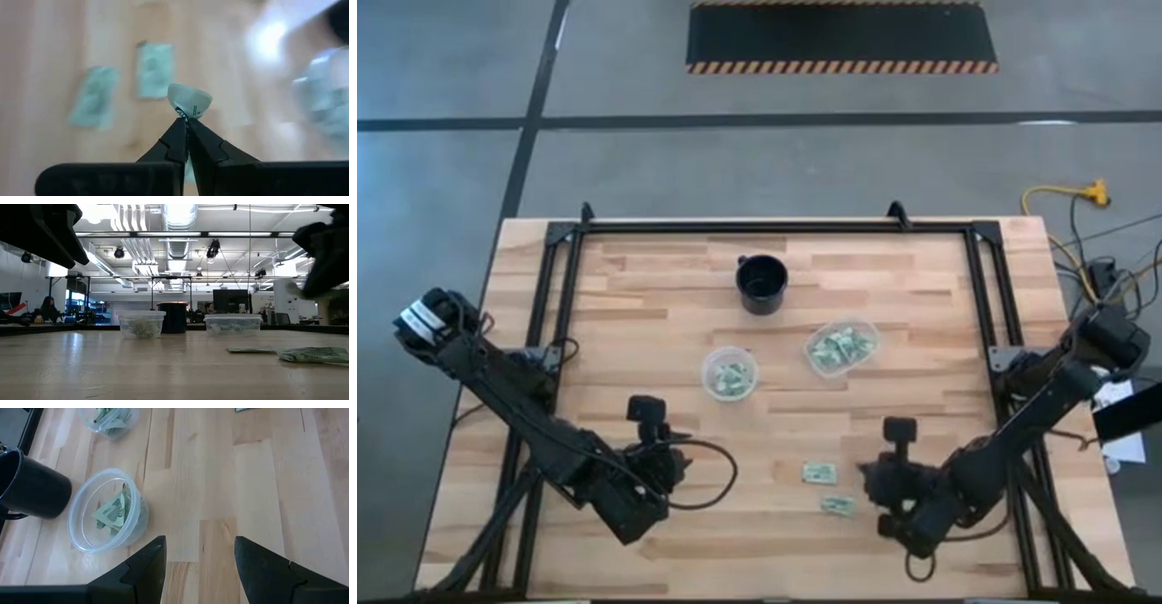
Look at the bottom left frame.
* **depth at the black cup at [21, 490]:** 30 cm
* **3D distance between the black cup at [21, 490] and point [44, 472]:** 5 cm
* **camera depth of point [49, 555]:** 34 cm
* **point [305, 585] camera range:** 6 cm
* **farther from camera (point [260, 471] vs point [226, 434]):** point [226, 434]
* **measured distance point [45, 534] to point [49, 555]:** 4 cm
